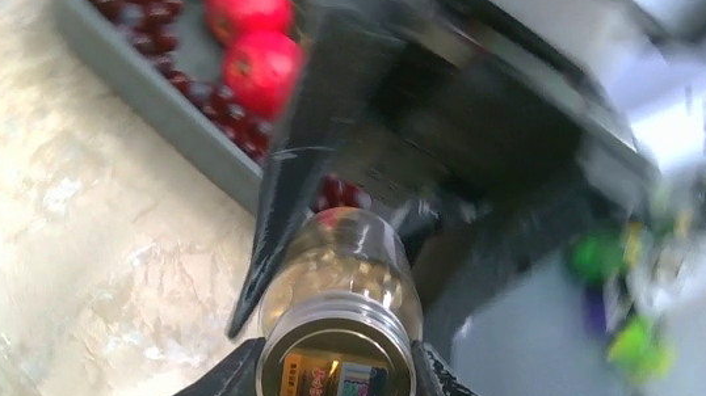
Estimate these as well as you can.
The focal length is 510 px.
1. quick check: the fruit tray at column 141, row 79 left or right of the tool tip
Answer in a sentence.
The side of the gripper that the fruit tray is on is the left.
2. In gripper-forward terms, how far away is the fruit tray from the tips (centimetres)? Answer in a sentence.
The approach-axis offset between the TCP and the fruit tray is 27.0 centimeters.
